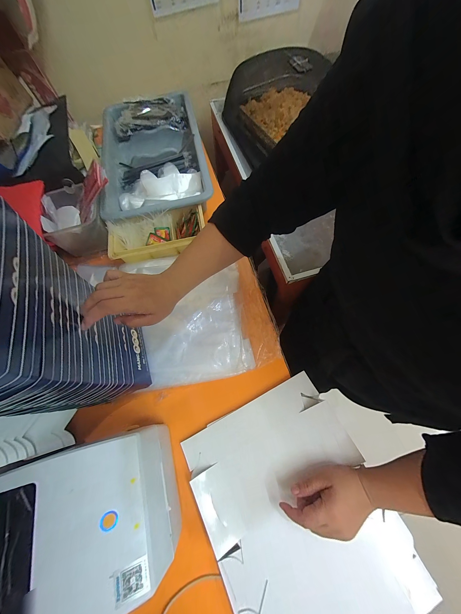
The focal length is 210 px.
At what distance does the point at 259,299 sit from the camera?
48.3 centimetres

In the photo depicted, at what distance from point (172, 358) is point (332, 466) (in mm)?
341

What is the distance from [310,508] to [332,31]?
4.517ft

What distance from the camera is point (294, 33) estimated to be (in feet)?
2.494

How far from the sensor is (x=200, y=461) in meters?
0.387

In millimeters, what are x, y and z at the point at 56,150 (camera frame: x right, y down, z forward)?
(-444, -400, 543)

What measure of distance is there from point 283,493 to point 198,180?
2.279ft

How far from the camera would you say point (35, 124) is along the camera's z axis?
1.864 ft

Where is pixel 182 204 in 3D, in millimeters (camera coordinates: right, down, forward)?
(-118, -254, 526)

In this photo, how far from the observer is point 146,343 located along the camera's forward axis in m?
0.440

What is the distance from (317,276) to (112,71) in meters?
0.987

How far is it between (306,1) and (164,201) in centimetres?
87.8

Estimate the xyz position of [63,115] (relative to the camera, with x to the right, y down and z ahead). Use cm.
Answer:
(-45.8, -52.7, 58.4)

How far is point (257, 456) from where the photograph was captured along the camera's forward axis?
1.283 ft

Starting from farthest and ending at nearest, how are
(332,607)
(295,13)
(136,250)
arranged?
(295,13) → (136,250) → (332,607)

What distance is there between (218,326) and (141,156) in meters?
0.553

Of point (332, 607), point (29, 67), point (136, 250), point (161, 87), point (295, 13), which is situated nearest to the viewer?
point (332, 607)

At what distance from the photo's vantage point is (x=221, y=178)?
1018mm

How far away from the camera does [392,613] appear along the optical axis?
0.987 ft

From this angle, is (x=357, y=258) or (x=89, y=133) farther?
(x=89, y=133)

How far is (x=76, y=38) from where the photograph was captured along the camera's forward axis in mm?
680

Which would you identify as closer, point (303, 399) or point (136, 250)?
point (303, 399)

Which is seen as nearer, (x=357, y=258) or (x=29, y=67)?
(x=357, y=258)
